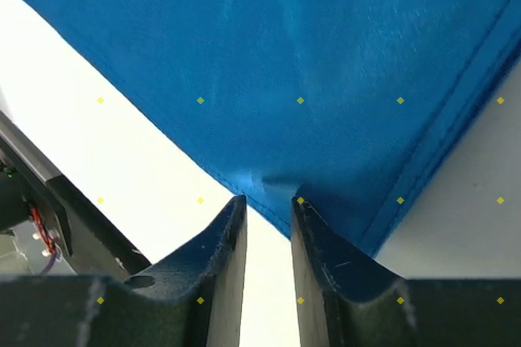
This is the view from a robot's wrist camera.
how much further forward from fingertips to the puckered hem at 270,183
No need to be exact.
around 9 millimeters
